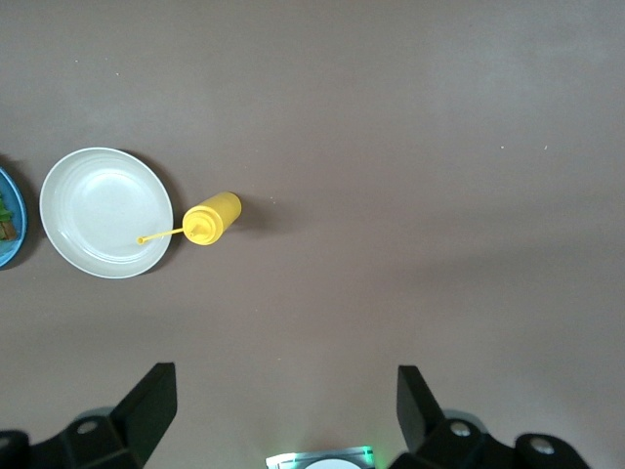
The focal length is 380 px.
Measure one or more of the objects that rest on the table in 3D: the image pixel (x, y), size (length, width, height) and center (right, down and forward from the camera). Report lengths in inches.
- yellow squeeze bottle: [203, 224], [3.9, 1.8, 6.3], [-5.8, -0.6, 20.0] in
- white plate: [96, 203], [7.6, 7.5, 0.9], [-12.2, -1.2, 22.7] in

